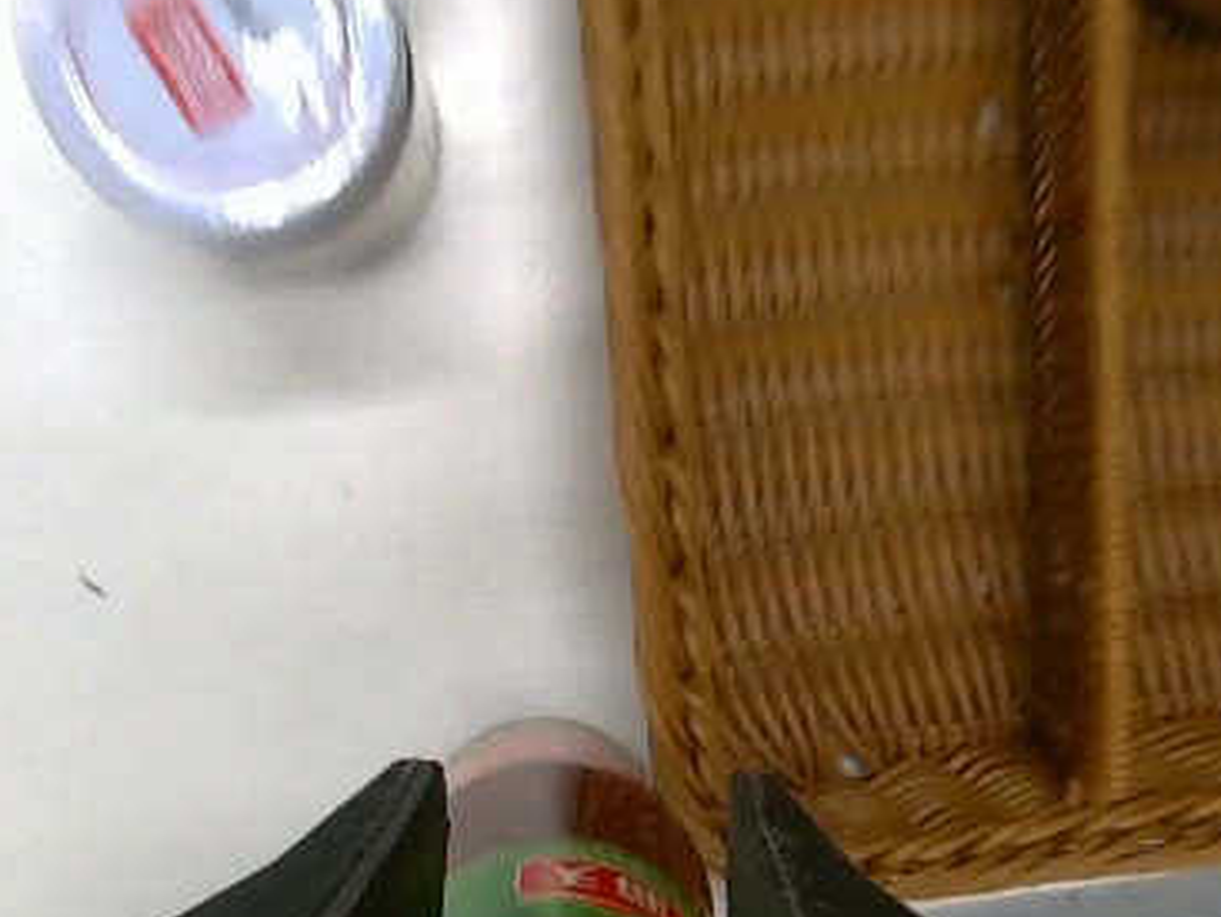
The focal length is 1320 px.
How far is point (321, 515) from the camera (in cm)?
32.3
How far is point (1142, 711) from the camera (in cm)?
34.3
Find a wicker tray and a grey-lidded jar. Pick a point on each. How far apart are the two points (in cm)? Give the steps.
Wicker tray: pixel (1092, 515), depth ≈ 28.4 cm
Grey-lidded jar: pixel (215, 55), depth ≈ 21.3 cm
Gap across the image ≈ 18.1 cm
Depth gap = 28.4 − 21.3 = 7.1 cm
Straight-line distance = √(gap across the image² + depth gap²) = √(18.1² + 7.1²) = 19.4 cm
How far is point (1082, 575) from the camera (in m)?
0.298
